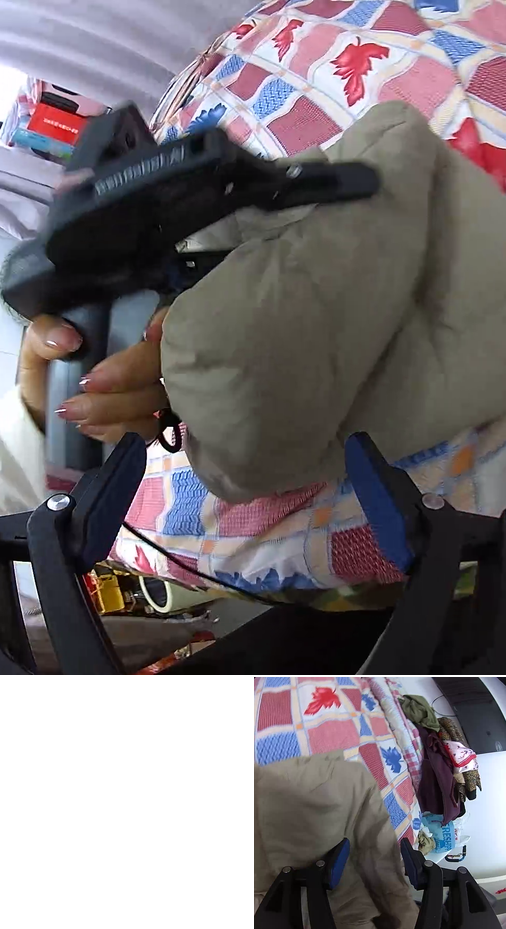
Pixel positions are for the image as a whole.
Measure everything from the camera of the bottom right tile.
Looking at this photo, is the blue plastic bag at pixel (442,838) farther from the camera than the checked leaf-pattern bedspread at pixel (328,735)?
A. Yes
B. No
A. Yes
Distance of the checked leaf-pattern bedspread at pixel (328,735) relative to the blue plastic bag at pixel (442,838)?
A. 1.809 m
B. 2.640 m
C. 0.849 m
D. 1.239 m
C. 0.849 m
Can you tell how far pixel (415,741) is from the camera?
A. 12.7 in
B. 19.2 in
B. 19.2 in
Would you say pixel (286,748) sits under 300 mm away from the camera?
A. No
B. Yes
B. Yes
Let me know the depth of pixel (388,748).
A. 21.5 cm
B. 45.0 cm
B. 45.0 cm
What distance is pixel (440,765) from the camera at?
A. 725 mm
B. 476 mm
B. 476 mm
